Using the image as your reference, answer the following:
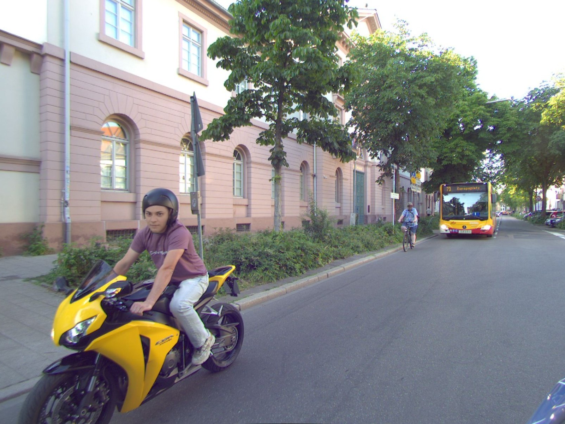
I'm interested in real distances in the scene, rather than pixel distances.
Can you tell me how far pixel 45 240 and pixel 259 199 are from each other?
976cm

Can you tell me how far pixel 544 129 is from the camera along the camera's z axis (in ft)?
91.0

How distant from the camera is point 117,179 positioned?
11815 millimetres

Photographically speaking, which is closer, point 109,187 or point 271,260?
point 271,260

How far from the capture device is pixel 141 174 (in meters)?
12.0

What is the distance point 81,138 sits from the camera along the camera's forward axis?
1033cm

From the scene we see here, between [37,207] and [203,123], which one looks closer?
[203,123]

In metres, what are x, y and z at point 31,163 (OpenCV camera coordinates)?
(-6.77, -1.27, 9.58)

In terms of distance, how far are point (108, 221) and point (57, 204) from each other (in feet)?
4.86

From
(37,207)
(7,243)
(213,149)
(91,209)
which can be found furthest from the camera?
(213,149)

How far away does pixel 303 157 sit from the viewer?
21.4m

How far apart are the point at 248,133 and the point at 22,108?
918 cm

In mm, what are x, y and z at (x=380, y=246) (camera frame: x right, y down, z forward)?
(3696, 1253, 13101)

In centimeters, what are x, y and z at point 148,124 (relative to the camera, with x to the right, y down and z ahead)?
(-463, -293, 1222)

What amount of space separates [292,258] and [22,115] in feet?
26.4

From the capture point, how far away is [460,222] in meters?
18.3

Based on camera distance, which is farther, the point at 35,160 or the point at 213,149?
the point at 213,149

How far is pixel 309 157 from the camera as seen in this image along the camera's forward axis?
72.6ft

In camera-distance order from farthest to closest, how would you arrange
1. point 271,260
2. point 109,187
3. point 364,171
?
point 364,171 > point 109,187 > point 271,260

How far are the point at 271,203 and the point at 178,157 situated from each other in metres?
6.47

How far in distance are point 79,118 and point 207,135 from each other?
4.68 metres

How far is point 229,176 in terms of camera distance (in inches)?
620

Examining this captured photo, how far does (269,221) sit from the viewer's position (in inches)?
719
